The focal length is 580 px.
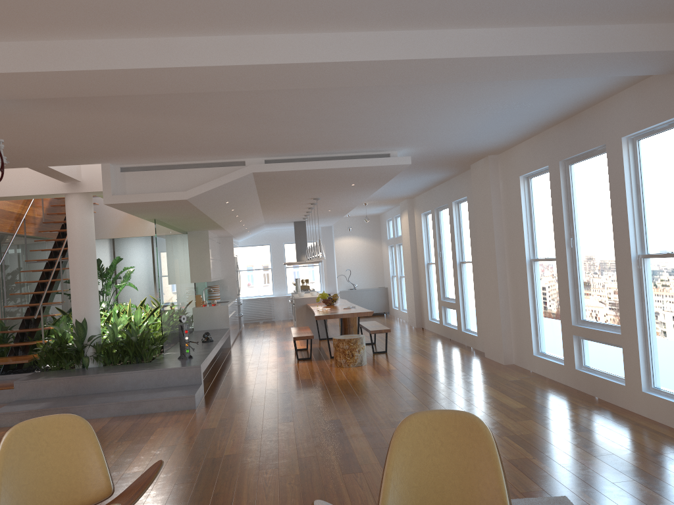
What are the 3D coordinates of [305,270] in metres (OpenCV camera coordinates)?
(-0.89, 0.51, 16.53)

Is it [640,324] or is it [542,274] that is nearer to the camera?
[640,324]

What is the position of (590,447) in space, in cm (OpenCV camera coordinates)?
(182, 140, 419)

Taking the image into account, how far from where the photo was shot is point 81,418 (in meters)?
3.17

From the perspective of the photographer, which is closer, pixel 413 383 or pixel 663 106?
pixel 663 106

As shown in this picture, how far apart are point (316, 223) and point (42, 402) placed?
9.14 metres

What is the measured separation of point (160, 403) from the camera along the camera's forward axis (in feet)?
20.4

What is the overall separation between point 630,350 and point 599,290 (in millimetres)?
726

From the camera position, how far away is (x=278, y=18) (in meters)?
3.18

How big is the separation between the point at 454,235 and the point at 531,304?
285cm

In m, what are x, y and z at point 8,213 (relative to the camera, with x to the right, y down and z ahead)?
(-4.97, -0.59, 8.84)

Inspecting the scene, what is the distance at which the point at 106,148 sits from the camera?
5.59 meters

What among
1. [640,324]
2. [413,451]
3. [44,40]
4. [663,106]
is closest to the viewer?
[413,451]

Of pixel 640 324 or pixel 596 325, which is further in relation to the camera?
pixel 596 325

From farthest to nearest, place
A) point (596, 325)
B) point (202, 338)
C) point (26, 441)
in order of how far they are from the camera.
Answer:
point (202, 338), point (596, 325), point (26, 441)

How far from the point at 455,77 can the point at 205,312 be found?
8.27 meters

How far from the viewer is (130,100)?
13.6 feet

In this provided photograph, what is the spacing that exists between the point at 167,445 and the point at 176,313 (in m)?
4.57

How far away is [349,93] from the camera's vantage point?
4344 mm

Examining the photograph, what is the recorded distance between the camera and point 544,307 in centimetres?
669

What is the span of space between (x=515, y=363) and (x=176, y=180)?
186 inches

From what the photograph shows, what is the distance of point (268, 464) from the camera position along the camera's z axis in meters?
4.31

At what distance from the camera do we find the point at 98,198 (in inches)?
454
